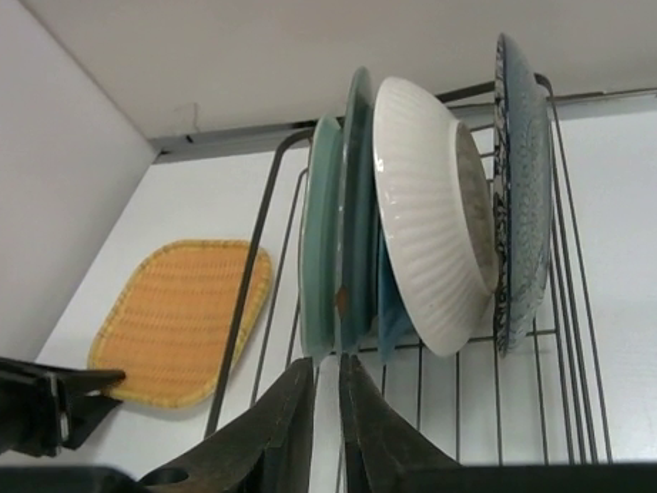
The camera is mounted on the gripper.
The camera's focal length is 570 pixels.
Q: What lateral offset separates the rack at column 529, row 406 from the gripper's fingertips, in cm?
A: right by 14.2 centimeters
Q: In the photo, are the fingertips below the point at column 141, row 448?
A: no
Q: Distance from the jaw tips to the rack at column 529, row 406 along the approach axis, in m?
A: 0.124 meters
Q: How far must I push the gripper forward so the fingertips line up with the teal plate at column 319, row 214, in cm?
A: 18.9 centimeters
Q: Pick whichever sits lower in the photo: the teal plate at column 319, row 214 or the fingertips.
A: the fingertips
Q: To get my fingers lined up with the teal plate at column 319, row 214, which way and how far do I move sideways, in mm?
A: left by 10 millimeters
